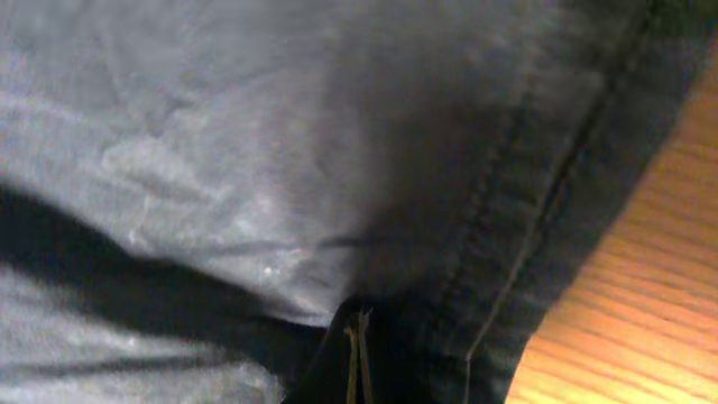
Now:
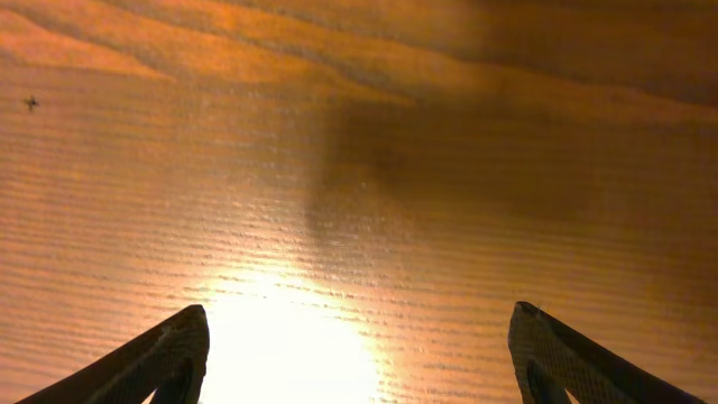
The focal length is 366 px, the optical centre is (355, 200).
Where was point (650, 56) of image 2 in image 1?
out of view
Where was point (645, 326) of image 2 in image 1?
out of view
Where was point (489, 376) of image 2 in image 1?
out of view
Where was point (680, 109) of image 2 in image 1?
out of view
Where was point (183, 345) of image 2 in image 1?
on the gripper
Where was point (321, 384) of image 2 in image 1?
out of view
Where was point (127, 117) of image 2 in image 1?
out of view
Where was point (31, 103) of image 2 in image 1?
out of view
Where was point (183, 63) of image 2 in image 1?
out of view
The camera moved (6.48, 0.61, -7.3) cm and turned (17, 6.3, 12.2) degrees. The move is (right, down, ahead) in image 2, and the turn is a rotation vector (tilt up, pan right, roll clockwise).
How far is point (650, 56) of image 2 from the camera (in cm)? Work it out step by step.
In image 1: out of view, so can't triangulate
Estimated depth ≈ 14.7 cm
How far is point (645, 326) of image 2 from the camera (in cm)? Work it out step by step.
In image 1: out of view, so can't triangulate
Estimated depth ≈ 15.3 cm
